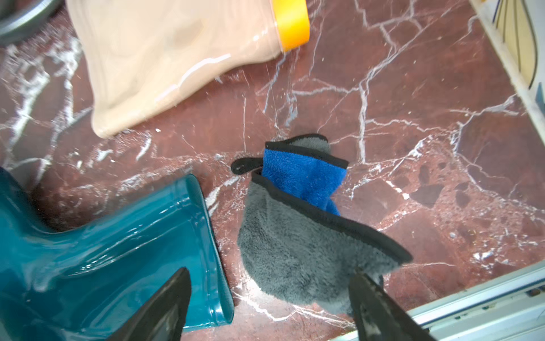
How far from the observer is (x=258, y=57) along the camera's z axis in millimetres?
198

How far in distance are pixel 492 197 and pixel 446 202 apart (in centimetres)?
4.3

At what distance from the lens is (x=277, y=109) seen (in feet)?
0.74

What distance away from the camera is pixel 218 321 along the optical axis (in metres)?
0.21

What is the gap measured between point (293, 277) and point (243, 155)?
0.14 meters

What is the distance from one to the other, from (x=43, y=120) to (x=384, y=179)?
0.45 m

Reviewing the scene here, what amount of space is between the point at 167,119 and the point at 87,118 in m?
0.12

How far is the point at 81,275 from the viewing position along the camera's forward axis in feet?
0.71

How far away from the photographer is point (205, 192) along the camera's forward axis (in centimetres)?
23.9

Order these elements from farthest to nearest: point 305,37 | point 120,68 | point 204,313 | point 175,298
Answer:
point 120,68 → point 204,313 → point 305,37 → point 175,298

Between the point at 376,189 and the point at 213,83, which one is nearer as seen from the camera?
the point at 376,189

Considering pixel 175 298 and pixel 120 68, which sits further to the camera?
pixel 120 68

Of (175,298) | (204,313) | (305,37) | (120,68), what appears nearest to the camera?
(175,298)

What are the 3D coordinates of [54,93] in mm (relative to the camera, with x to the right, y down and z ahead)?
(-297, -96, 265)

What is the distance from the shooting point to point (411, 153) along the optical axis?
0.21 meters

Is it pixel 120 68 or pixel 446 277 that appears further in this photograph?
pixel 120 68

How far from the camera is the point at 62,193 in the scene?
265mm

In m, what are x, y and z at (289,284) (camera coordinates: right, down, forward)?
(0.015, 0.078, 0.138)

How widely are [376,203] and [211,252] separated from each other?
19.7 centimetres

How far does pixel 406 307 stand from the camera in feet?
0.69

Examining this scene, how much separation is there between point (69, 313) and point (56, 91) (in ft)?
0.88

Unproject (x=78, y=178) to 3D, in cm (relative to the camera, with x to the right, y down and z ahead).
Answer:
(-26.0, 1.3, 26.1)

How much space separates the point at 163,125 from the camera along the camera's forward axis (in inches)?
9.64
